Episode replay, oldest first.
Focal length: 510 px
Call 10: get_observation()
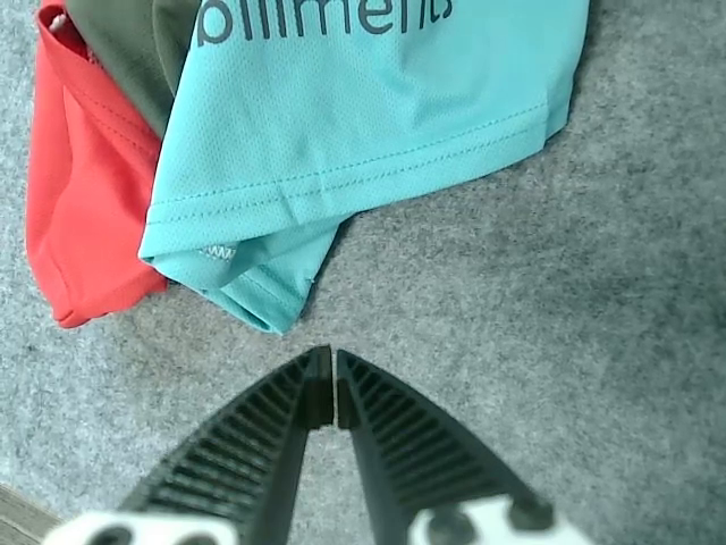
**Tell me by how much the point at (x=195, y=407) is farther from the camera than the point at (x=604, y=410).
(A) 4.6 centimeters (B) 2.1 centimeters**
(A) 4.6 centimeters

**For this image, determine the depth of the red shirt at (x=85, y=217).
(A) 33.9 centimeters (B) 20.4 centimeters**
(B) 20.4 centimeters

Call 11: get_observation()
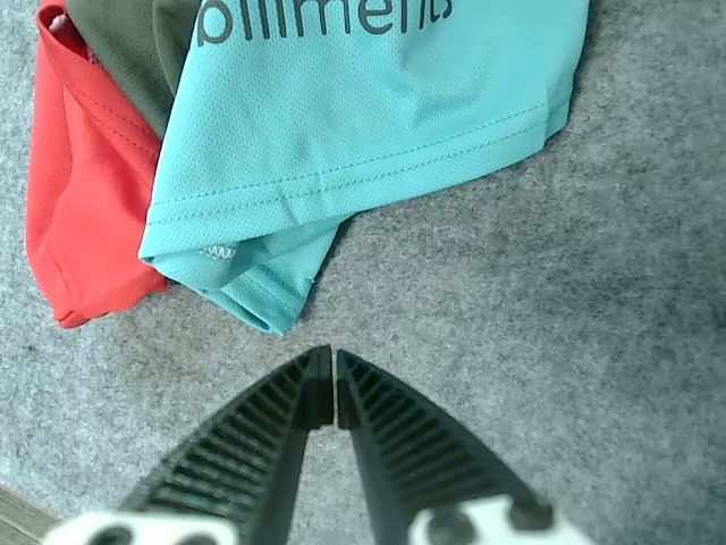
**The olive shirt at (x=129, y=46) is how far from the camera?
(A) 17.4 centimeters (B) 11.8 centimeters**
(A) 17.4 centimeters

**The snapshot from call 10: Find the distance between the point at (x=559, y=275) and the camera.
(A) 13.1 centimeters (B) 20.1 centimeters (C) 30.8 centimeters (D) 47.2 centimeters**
(B) 20.1 centimeters

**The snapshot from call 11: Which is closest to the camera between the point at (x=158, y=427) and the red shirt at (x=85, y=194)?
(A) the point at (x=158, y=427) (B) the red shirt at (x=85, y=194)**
(B) the red shirt at (x=85, y=194)

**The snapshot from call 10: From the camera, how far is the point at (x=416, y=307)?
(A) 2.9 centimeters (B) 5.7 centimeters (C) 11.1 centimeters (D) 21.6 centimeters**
(D) 21.6 centimeters

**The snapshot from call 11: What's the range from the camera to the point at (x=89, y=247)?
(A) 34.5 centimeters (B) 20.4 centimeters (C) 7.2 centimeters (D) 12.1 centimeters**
(B) 20.4 centimeters

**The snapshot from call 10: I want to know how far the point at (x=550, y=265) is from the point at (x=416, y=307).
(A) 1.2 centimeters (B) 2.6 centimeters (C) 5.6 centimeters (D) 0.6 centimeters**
(C) 5.6 centimeters

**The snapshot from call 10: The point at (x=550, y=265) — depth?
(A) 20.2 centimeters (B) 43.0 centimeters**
(A) 20.2 centimeters

